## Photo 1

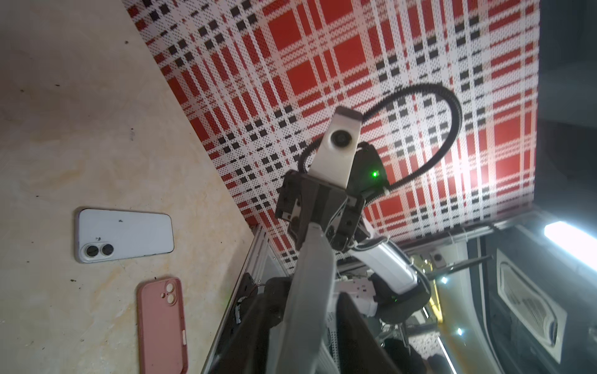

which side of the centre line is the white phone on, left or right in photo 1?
left
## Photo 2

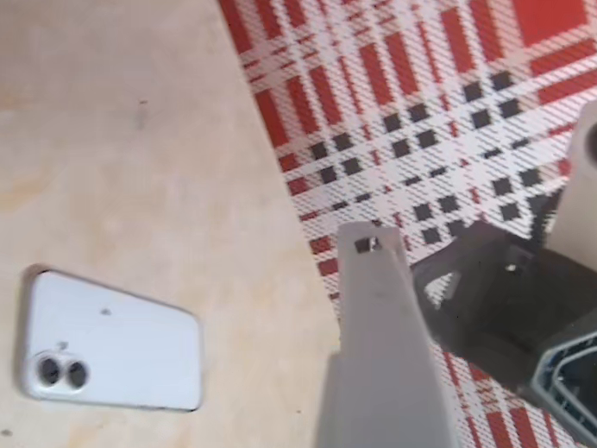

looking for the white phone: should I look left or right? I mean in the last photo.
left
